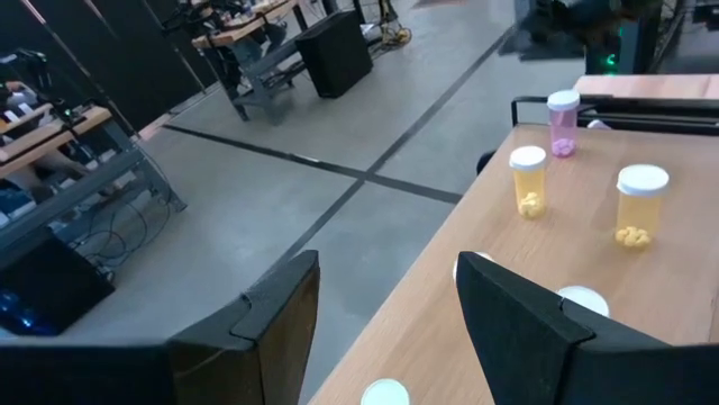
Q1. What is the full left/right, up/down, forward/back move of the jaws toward the pink bottle at (563, 102)? Reply in plain English.
A1. In the tool frame, the pink bottle at (563, 102) is offset from the fingertips by 17.3 centimeters to the right, 3.1 centimeters up and 24.6 centimeters forward.

Q2. The yellow medicine bottle at (528, 158) sits on which side of the fingers, left or right? Reply in plain English.
A2. To reach the yellow medicine bottle at (528, 158), the hand has to go right.

Q3. Does the end effector need a leftward or rightward shift to align with the white cap at (643, 181)? Reply in plain English.
A3. The side of the gripper that the white cap at (643, 181) is on is the right.

Q4. Would the yellow medicine bottle at (528, 158) remain out ahead of the end effector after it moves 30 centimeters forward?
A4. No.

